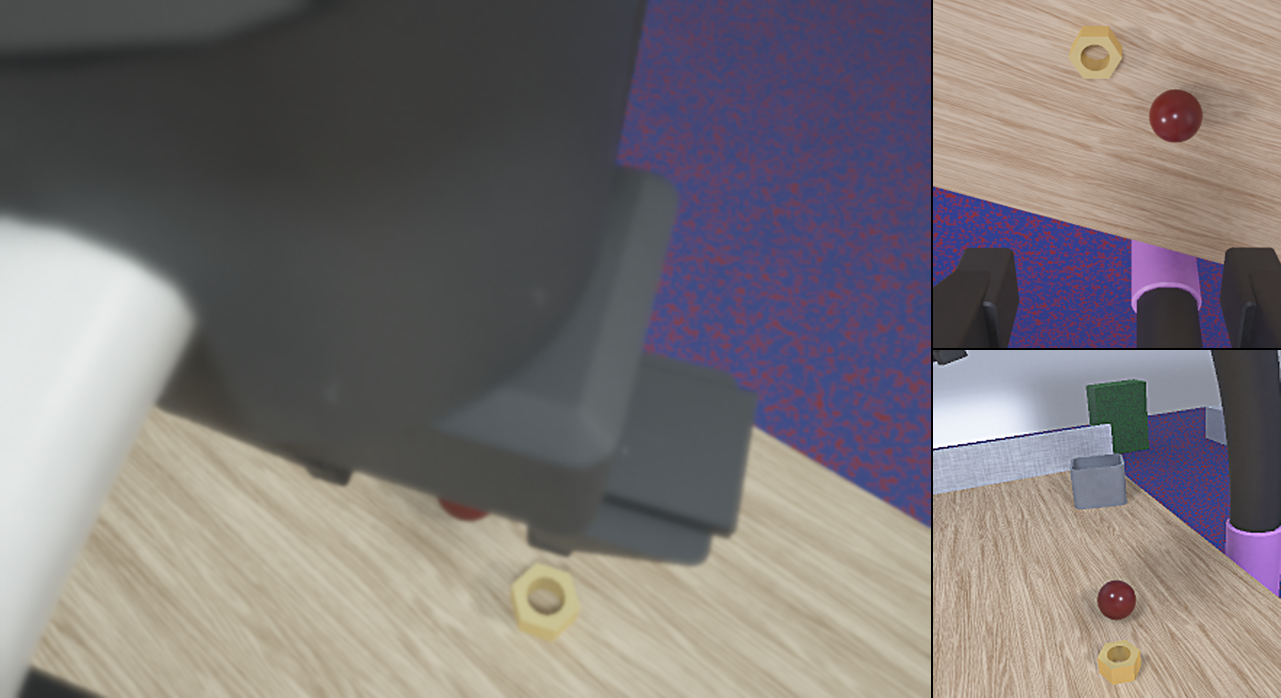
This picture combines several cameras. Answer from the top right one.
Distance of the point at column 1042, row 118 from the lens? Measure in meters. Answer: 0.455 m
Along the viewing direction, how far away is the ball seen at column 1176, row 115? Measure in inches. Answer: 15.5 in
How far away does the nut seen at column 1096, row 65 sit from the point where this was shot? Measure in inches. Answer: 15.9 in
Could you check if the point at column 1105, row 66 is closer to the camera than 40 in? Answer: yes
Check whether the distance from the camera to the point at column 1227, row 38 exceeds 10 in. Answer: yes
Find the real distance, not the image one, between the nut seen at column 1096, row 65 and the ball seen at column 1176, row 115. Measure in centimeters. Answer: 8.1 cm
